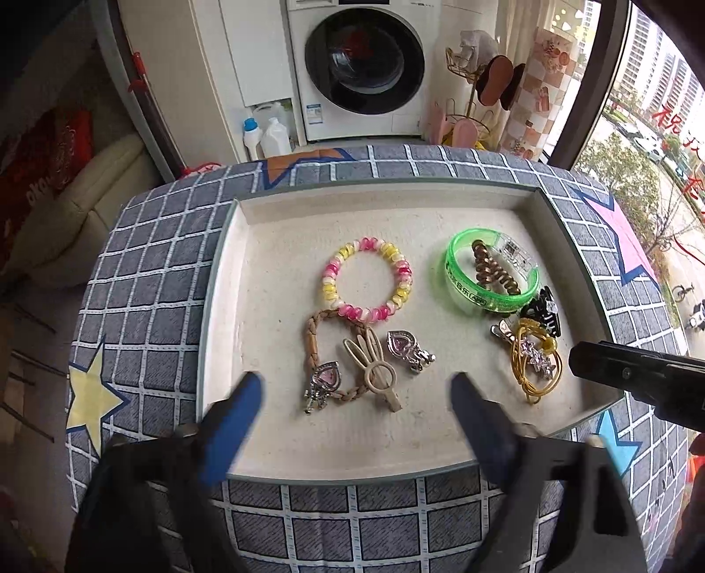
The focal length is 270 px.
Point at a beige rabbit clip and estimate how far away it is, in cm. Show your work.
Position in the image: (365, 353)
Edge pixels: (357, 335), (398, 410)
Size in the image = sqrt((398 - 357)^2 + (410 - 335)^2) = 85 px
Physical size: about 5.4 cm
Distance = focal length * physical size / size in the image = 270 * 5.4 / 85 = 17.2 cm
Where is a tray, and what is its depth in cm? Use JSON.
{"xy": [277, 241], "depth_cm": 22.3}
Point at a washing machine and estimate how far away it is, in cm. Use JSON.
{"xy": [368, 92], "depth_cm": 87.5}
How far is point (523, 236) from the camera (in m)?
0.221
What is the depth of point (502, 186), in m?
0.214
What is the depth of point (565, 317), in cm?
18.2
